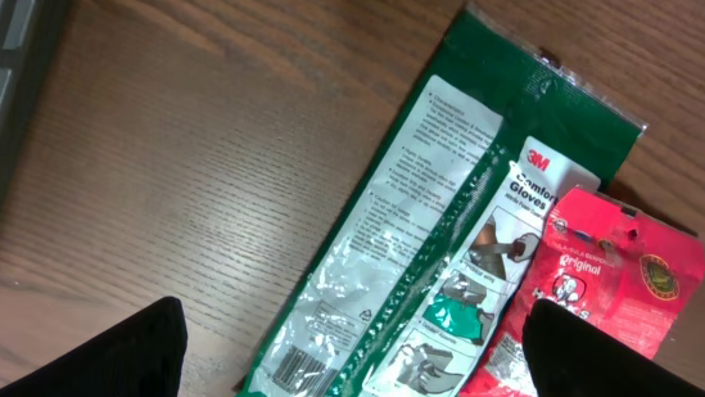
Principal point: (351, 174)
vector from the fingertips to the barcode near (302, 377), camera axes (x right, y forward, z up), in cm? [-3.3, 18.4, -10.3]
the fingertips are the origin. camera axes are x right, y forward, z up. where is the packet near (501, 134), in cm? [9.0, 15.5, 5.7]
